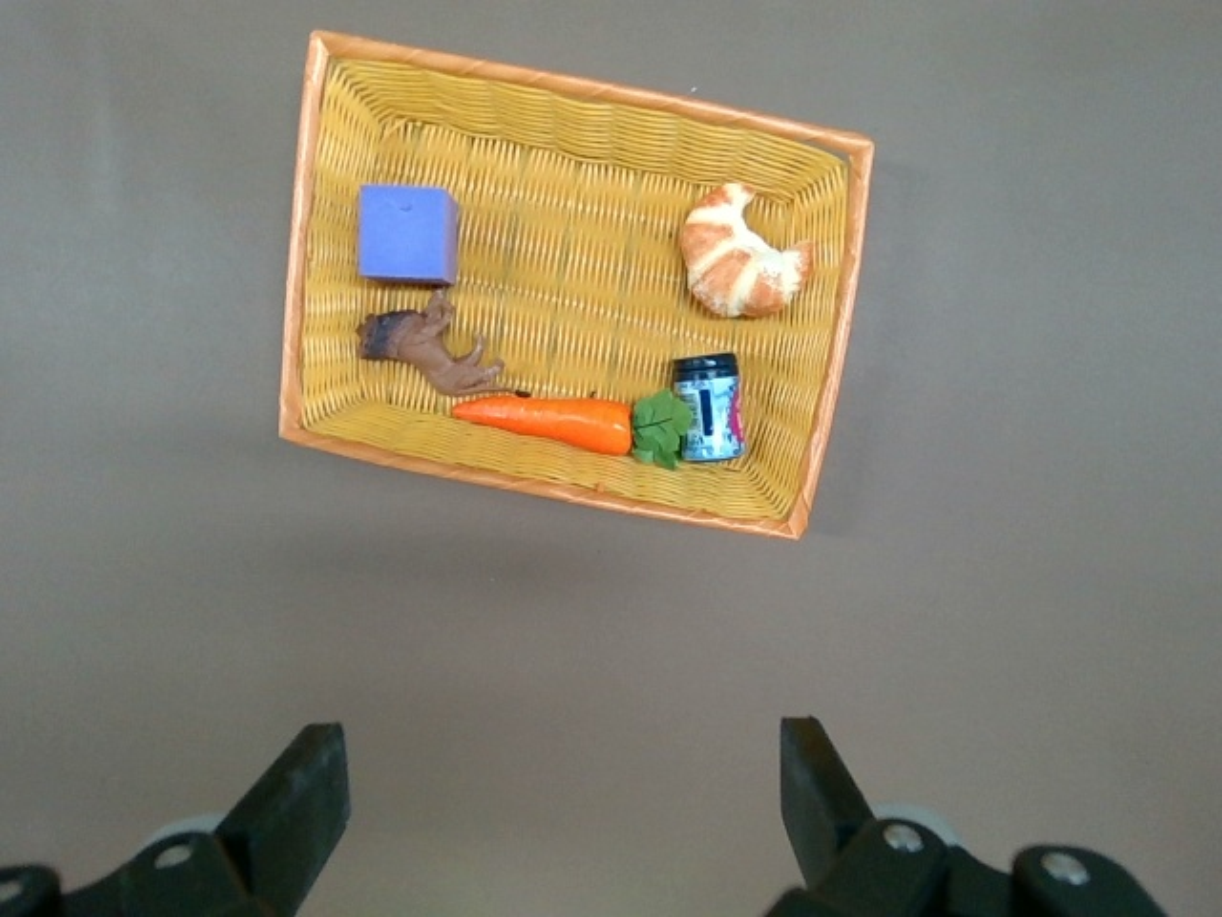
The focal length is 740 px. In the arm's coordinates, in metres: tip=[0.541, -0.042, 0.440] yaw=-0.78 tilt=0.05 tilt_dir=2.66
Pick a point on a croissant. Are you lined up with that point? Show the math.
Croissant: at (739, 276)
Spot straight below the gripper: (619, 471)
Offset right in the image: about 0.088 m
Offset up in the image: about 0.143 m
Image right, in the arm's axes = (cos(yaw), sin(yaw)) = (cos(-0.78), sin(-0.78)) = (0.711, -0.703)
Image up, in the arm's axes = (-sin(yaw), cos(yaw)) = (0.703, 0.711)
Move = offset right * image right + offset up * image up = 0.088 * (0.711, -0.703) + 0.143 * (0.703, 0.711) = (0.163, 0.040) m
New position = tip + move = (0.541, -0.042) + (0.163, 0.040) = (0.704, -0.002) m
Distance to move = sqrt(0.163^2 + 0.040^2) = 0.168 m
Lined up (within 0.02 m)? 0.168 >= 0.02, so no
